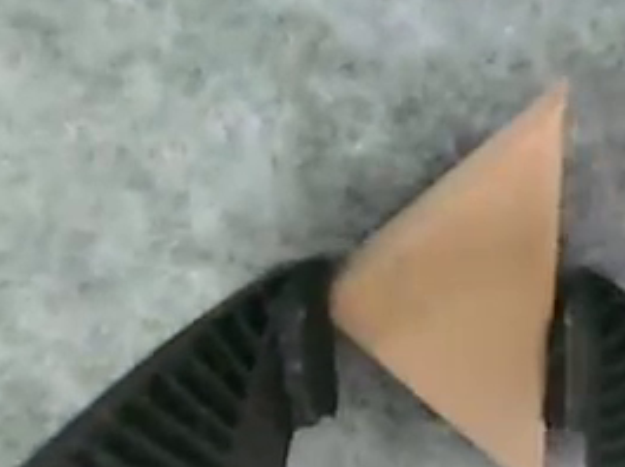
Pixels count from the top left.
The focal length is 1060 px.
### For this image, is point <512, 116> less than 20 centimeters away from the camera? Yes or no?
Yes.

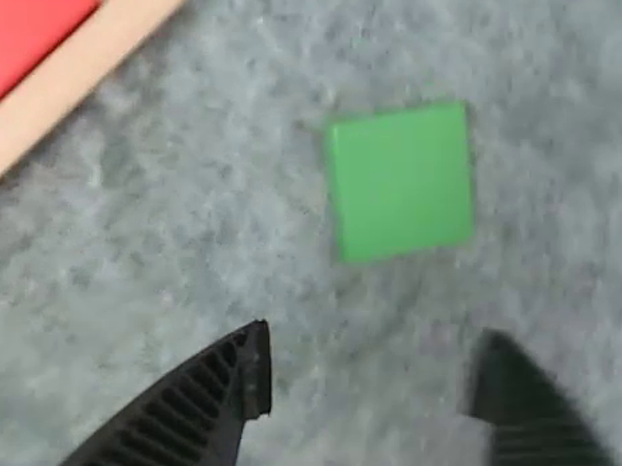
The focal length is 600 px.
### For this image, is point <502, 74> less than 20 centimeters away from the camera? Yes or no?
Yes.

